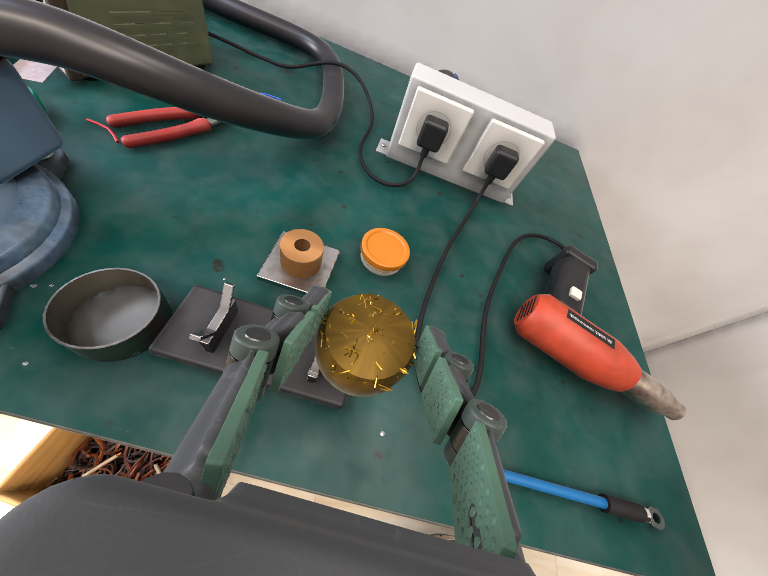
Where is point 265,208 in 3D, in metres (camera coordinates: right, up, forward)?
(-0.147, 0.098, 0.361)

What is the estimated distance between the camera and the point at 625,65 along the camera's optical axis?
23.61 inches

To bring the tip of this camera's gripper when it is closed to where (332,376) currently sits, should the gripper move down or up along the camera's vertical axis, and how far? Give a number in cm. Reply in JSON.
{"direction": "down", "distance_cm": 2.3}

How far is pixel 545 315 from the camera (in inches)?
12.71

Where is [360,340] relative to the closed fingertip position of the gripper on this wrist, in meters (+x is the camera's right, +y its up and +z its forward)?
(-0.007, -0.001, 0.001)

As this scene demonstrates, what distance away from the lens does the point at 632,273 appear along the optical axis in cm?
102.9

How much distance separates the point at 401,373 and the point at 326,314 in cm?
5.8

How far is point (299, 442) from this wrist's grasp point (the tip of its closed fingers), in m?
0.141

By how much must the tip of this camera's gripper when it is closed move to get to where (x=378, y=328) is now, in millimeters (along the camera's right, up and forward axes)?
(4, 5, 8)

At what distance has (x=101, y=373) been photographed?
231 mm

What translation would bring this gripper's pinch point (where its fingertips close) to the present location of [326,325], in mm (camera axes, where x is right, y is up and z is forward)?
(-27, 7, 6)

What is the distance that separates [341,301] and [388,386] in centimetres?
5.9

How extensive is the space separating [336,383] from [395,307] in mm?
60

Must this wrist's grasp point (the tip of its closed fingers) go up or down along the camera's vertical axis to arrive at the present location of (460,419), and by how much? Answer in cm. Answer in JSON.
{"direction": "down", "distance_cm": 2.4}

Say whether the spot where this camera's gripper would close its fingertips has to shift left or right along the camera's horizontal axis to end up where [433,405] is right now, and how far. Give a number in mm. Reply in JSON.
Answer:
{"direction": "right", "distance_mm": 30}

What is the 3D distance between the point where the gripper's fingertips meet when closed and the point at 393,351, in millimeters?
16

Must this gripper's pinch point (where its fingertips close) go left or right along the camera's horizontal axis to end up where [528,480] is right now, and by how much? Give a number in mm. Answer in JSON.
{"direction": "right", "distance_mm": 140}

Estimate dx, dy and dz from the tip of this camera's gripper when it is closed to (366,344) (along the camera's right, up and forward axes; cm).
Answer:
(-0.3, -0.4, 0.1)

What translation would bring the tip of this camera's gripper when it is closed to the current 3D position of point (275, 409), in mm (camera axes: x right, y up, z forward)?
(-87, -76, 84)

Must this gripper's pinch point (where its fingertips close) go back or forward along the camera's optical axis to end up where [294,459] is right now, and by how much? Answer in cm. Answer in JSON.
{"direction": "forward", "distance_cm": 6.9}
